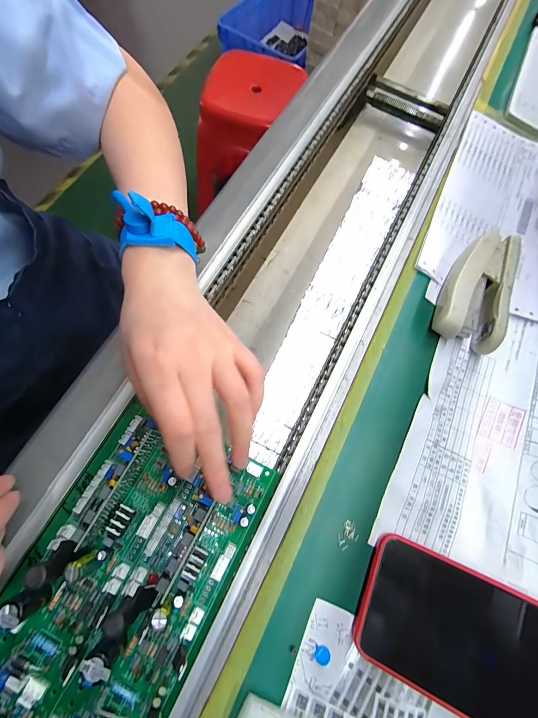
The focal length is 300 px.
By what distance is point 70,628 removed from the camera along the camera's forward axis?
0.187m

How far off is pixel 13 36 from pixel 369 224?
0.406m

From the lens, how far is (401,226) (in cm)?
32.6

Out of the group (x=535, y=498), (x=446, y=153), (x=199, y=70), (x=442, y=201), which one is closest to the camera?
(x=535, y=498)

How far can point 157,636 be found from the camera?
18.9cm

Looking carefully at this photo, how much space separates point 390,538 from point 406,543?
10mm

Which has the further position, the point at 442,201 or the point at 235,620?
the point at 442,201

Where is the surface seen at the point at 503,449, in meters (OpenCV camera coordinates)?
(0.191, 0.075, 0.241)

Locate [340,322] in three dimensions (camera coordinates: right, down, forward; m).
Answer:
(0.092, -0.045, 0.388)

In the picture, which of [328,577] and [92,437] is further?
[92,437]

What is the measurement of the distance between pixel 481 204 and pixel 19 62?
40.6 centimetres

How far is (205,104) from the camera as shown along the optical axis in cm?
81.4

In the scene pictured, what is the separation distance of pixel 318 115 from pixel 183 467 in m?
0.403

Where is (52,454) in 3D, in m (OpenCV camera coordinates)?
(-0.169, 0.076, 0.226)

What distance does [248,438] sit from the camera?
0.580ft

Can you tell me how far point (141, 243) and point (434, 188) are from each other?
324mm

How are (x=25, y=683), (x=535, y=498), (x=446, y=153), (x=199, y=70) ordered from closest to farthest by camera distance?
(x=25, y=683) → (x=535, y=498) → (x=446, y=153) → (x=199, y=70)

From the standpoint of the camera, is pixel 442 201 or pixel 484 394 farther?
pixel 442 201

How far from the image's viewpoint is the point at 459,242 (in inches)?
12.53

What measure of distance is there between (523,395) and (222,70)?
109.0cm

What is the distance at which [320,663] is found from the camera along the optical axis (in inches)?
7.30

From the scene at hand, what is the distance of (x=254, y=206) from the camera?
1.007 ft

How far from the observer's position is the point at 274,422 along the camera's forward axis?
13.50 inches
